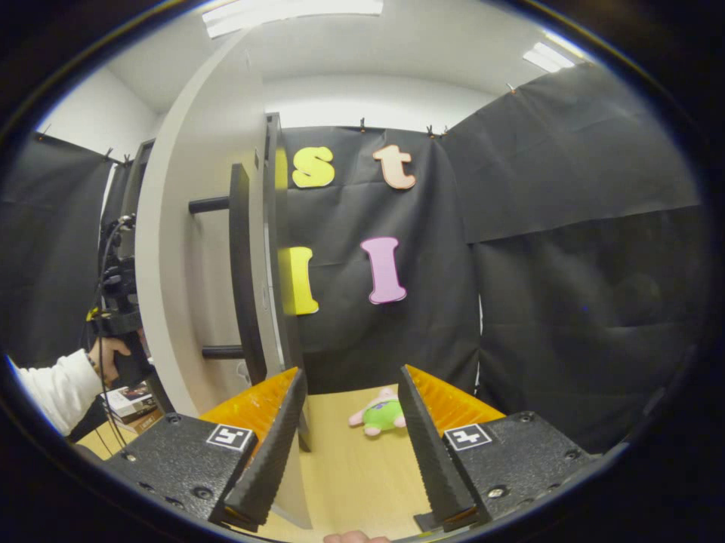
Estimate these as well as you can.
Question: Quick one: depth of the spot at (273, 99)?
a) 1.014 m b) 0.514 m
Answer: a)

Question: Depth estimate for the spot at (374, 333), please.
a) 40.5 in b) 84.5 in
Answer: a)

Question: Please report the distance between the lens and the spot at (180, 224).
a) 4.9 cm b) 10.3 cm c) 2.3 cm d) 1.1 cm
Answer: b)

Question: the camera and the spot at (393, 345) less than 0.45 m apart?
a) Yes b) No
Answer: b)

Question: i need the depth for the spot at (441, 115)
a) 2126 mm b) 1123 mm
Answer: b)

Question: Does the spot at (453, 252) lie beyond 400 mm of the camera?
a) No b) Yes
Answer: b)

